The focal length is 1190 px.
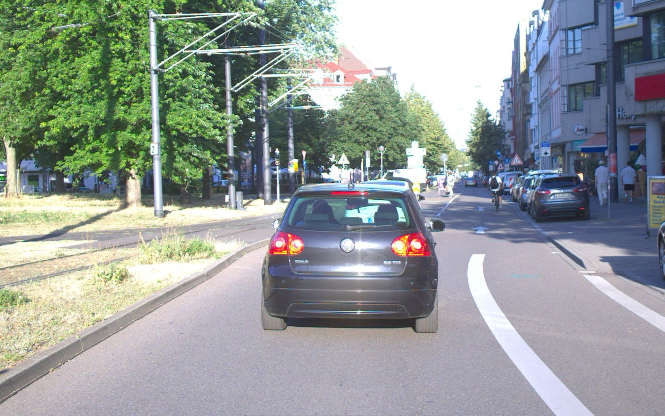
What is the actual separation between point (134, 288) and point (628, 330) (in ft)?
20.7

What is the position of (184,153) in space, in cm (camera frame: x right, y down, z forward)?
(-555, -190, 4531)

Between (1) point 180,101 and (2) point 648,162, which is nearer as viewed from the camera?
(1) point 180,101

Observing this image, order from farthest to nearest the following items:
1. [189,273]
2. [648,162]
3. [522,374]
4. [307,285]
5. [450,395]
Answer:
[648,162] > [189,273] > [307,285] > [522,374] > [450,395]

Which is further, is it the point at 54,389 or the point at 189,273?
the point at 189,273

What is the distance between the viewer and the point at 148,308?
12.6 metres

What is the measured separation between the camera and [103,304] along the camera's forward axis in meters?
13.5

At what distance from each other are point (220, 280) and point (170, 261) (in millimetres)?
2952

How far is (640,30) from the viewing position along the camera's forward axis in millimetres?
54862

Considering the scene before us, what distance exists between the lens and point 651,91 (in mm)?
45666

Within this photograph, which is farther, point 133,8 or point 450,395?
point 133,8

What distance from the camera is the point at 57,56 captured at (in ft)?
145

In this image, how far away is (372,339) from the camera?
1112 cm

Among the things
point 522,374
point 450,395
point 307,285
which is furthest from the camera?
point 307,285

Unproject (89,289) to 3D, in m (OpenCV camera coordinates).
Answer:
(-3.02, 1.07, 14.88)

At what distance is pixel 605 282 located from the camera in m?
16.9

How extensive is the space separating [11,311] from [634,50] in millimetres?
48078

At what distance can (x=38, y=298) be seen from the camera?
45.9 feet

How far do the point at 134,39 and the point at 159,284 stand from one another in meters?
28.9

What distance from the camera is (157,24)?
42915mm

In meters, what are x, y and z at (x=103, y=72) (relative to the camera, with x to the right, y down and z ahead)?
(-8.14, -4.66, 42.53)

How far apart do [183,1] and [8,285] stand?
3077cm

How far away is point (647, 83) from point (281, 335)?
3739cm
